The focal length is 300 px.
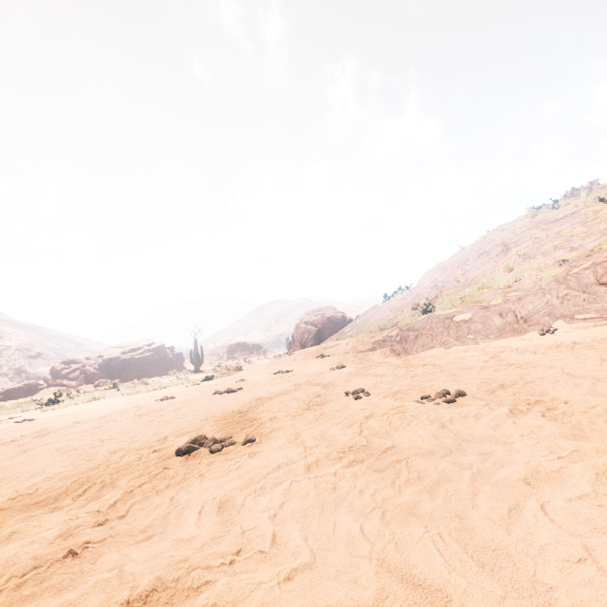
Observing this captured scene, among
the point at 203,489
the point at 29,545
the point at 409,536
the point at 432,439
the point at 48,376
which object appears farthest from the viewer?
the point at 48,376

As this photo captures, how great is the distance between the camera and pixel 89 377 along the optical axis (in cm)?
3206

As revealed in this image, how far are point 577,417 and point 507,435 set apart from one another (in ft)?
2.31

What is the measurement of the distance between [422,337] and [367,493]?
880 cm

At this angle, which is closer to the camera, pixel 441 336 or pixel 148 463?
pixel 148 463

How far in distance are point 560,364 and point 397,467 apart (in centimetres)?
440

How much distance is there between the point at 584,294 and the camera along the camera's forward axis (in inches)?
292

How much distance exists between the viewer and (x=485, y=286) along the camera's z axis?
1070cm

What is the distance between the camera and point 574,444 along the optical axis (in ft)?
6.73

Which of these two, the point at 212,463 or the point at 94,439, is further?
the point at 94,439

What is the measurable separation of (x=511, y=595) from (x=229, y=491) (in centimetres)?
166

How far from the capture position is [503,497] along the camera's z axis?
61.6 inches

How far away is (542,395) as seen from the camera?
3.40 metres

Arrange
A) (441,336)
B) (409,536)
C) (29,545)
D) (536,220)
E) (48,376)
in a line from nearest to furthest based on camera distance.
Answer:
1. (409,536)
2. (29,545)
3. (441,336)
4. (536,220)
5. (48,376)

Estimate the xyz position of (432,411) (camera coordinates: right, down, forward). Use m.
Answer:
(1.43, 1.19, 3.36)

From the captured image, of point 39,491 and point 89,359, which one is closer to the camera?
point 39,491

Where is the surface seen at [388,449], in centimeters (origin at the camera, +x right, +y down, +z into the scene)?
(68, 117, 244)

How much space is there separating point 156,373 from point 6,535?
124 ft

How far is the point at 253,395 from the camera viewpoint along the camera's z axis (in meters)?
6.91

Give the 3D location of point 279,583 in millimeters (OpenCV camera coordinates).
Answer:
(-94, 1091, 1182)

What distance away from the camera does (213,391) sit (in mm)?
8742

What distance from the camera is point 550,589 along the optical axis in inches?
40.1

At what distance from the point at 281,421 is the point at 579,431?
2.97m
